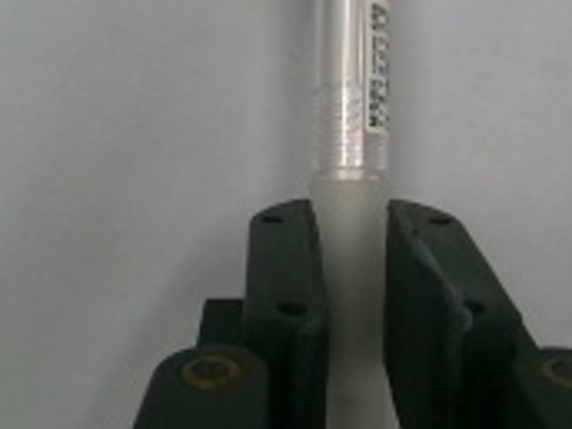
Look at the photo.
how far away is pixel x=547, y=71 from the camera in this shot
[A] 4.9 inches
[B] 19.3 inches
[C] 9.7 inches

A

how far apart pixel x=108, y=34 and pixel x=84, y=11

0.2 inches

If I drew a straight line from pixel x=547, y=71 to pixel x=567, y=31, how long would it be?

0.3 inches

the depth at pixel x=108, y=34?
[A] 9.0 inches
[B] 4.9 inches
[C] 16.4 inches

B

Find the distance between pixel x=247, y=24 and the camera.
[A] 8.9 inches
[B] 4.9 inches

B

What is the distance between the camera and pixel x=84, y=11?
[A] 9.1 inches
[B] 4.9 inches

B

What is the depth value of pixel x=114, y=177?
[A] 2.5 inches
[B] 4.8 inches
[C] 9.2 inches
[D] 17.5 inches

B

